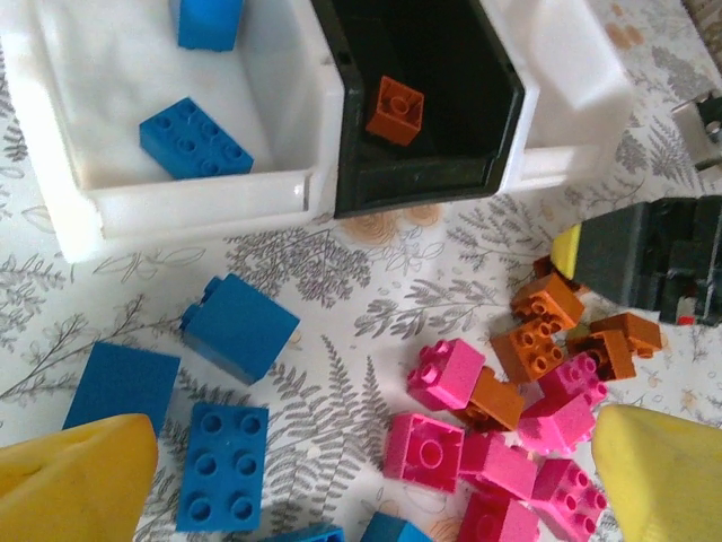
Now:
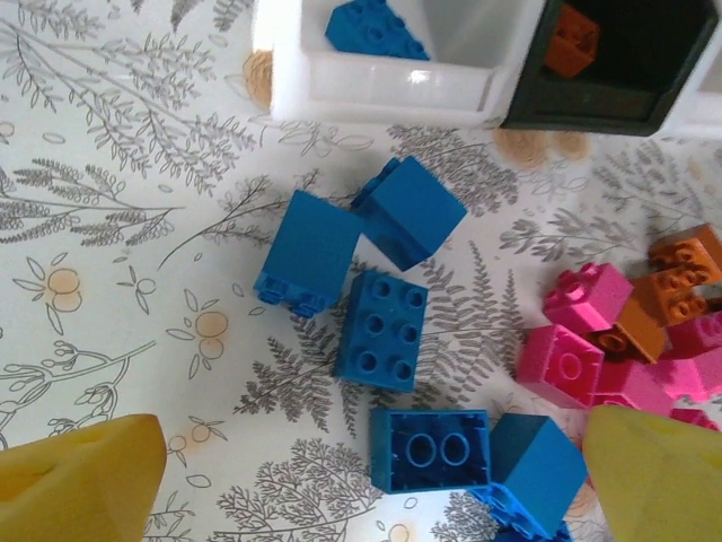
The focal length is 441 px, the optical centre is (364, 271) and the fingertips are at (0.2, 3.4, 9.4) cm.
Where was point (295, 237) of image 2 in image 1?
[95, 396]
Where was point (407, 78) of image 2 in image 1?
[216, 196]
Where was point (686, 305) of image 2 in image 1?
[543, 358]
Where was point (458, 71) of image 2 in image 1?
[271, 179]
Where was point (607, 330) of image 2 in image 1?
[464, 407]
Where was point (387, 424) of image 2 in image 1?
out of view
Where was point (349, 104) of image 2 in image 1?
[157, 232]
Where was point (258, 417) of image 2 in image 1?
out of view
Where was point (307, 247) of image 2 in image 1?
[111, 406]
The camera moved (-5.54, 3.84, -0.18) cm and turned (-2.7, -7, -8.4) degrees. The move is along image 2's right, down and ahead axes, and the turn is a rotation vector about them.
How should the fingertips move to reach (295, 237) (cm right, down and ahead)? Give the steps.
Match in image 1: (95, 396)
Lens distortion: small
Corrected for the turn = (95, 396) rotated by (2.7, 7, 8.4) degrees = (154, 333)
Disparity in x = 154 - 295 = -141 px
Pixels from centre = 154 - 364 = -210 px
Depth = (focal length × move right - pixels from centre × move ahead) / disparity = (441 × (-5.54) - (-210) × (-0.18)) / (-141) = (-2443.14 - 37.8) / (-141) = -2480.94 / (-141) = 17.6 cm
Right of the camera = (x - centre x) × depth / focal length = (295 - 364) × 17.6 / 441 = -2.8 cm
Down from the camera = (y - centre y) × depth / focal length = (237 - 271) × 17.6 / 441 = -1.4 cm
Offset = (right, down, depth) - fingertips = (-2.8, -1.4, 17.6) - (0.2, 3.4, 9.4) = (-3.0, -4.8, 8.2) cm
Between the fingers? no
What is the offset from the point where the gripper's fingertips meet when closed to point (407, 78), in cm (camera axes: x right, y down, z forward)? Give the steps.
Match in image 1: (216, 196)
Lens distortion: small
Corrected for the turn = (216, 196) rotated by (2.7, 7, 8.4) degrees = (286, 161)
Disparity in x = 286 - 407 = -121 px
Pixels from centre = 286 - 364 = -78 px
Depth = (focal length × move right - pixels from centre × move ahead) / disparity = (441 × (-5.54) - (-78) × (-0.18)) / (-121) = (-2443.14 - 14.04) / (-121) = -2457.18 / (-121) = 20.3 cm
Right of the camera = (x - centre x) × depth / focal length = (407 - 364) × 20.3 / 441 = 2.0 cm
Down from the camera = (y - centre y) × depth / focal length = (78 - 271) × 20.3 / 441 = -8.9 cm
Offset = (right, down, depth) - fingertips = (2.0, -8.9, 20.3) - (0.2, 3.4, 9.4) = (1.8, -12.3, 10.9) cm
Between the fingers? no
